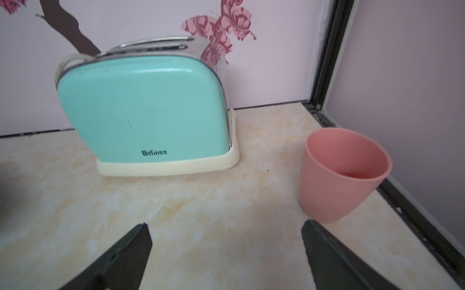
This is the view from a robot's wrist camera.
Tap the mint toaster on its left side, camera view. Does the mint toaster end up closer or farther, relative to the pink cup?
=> Closer
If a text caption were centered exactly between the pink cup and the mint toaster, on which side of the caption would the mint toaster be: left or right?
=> Left
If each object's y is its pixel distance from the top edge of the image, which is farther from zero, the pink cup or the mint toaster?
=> The pink cup
